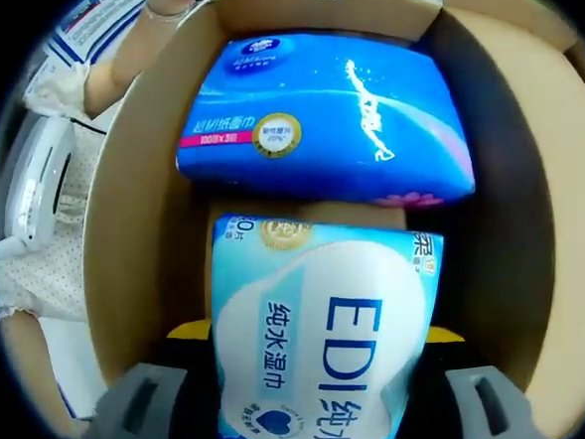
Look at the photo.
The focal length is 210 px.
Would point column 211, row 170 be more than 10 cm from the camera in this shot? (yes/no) No
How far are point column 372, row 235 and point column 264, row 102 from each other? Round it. Approximately 7 cm
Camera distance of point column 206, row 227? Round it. Approximately 13 cm
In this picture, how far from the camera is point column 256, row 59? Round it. Approximately 8 cm
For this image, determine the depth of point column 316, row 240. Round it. Approximately 7 cm
